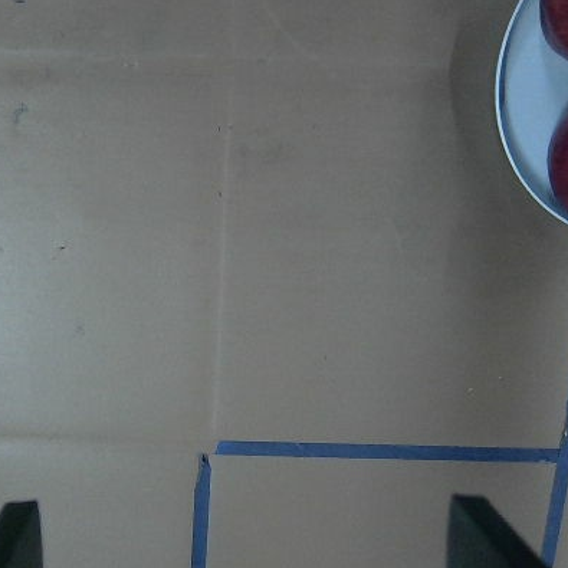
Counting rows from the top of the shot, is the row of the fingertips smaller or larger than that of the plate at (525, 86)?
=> Larger
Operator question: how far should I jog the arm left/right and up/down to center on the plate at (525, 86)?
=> Right by 7.0 inches and up by 5.7 inches
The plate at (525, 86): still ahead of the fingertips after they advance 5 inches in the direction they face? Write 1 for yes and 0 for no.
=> 1
